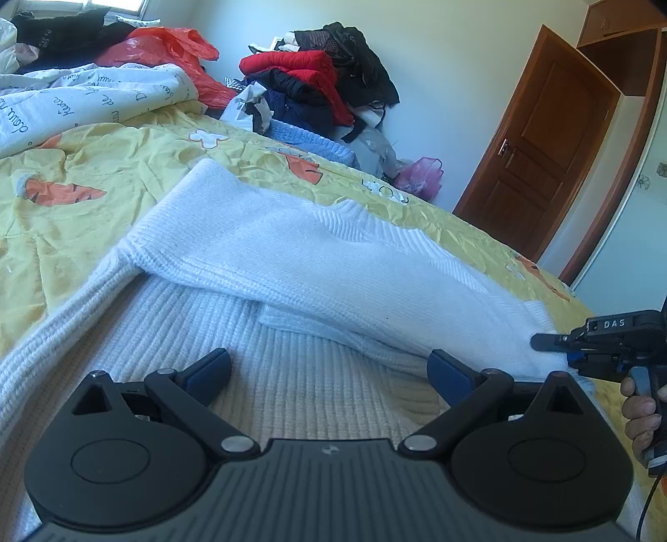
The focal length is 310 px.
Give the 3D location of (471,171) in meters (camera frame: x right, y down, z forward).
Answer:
(1.043, -0.768, 2.024)

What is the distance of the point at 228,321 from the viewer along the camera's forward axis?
0.155 metres

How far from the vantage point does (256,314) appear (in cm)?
17.0

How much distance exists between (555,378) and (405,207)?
44.3cm

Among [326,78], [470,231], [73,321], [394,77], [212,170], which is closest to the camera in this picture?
[73,321]

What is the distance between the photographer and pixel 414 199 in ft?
2.009

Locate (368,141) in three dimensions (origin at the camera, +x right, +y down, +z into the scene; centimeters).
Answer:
(22.0, -76.1, 163.6)

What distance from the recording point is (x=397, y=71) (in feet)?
5.857

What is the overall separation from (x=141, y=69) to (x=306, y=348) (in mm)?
558

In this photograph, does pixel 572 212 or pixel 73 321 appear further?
pixel 572 212

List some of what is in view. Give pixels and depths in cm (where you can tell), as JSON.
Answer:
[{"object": "pink bag", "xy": [421, 177], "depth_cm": 180.8}, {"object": "red plastic bag", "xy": [167, 46], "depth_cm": 57.5}, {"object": "yellow carrot-print bed sheet", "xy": [104, 175], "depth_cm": 23.2}, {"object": "white knit sweater", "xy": [234, 400], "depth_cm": 12.2}, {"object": "white printed duvet", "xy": [84, 96]}, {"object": "brown door", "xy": [550, 138], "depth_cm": 172.2}]

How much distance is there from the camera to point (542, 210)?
198.5 cm

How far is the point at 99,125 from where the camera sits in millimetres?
268

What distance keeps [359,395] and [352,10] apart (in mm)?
2429

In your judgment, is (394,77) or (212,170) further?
(394,77)

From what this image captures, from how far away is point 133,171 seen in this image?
0.256 meters

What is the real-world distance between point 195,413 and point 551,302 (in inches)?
23.83

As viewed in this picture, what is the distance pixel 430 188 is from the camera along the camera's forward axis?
1.898 m
